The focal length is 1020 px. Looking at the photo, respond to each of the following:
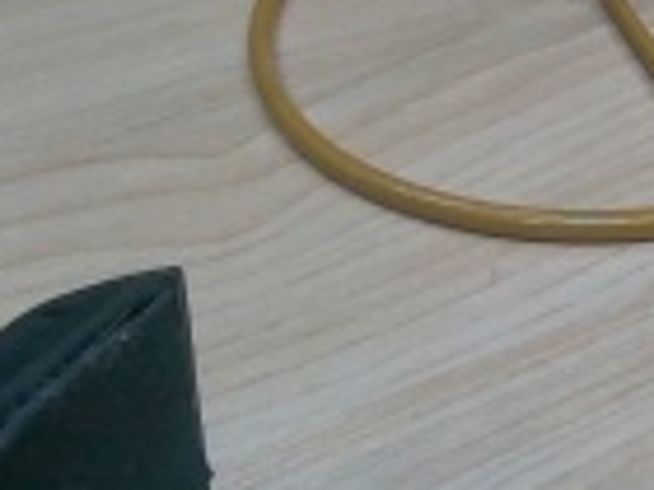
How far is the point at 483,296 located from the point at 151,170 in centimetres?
7.7

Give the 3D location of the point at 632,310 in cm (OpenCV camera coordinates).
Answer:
(4.9, 1.1, 16.0)

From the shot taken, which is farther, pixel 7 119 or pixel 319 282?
pixel 7 119

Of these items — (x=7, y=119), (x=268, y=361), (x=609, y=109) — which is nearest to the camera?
(x=268, y=361)

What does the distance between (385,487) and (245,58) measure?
0.120m

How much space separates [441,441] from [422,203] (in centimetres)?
5.1

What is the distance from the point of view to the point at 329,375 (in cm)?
16.5

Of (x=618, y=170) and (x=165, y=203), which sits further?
(x=165, y=203)

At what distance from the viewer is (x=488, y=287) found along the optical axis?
171mm

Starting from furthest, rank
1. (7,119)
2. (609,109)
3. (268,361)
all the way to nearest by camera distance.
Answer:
(7,119) → (609,109) → (268,361)

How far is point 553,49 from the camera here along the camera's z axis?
217mm

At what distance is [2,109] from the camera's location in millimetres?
240

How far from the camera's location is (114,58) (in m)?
0.248

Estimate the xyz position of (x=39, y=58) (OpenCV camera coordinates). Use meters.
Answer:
(-0.062, -0.042, 0.253)

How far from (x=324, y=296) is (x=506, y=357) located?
3.5 cm

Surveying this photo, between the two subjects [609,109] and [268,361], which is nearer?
[268,361]

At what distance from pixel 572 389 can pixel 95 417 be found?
0.090 metres

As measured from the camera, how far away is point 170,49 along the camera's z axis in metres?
0.246

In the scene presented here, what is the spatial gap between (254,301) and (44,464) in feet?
0.350

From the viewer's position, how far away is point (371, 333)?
17.0 cm

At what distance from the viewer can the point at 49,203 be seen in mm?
213

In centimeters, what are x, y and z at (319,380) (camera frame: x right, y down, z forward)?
(0.0, 2.2, 16.5)

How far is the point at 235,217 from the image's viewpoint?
19.9cm
